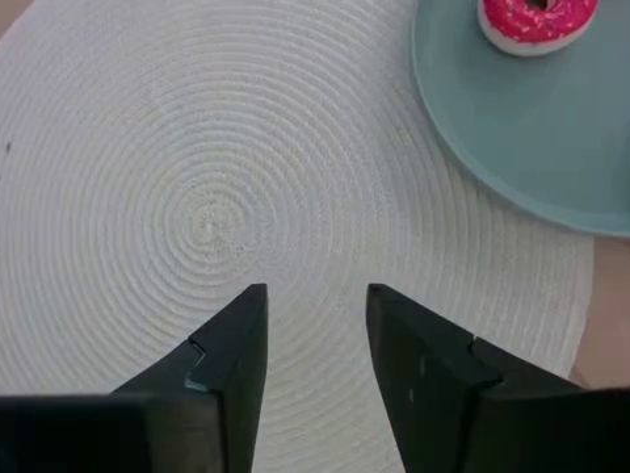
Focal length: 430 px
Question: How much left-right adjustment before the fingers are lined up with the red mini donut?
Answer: 10.1 centimetres to the right.

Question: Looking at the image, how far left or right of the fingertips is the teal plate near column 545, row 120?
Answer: 11.5 centimetres to the right.

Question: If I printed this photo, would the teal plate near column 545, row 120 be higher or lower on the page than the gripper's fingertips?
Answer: Higher.

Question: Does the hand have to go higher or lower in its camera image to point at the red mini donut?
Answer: Up.

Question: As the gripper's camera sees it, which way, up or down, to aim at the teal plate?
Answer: Up.

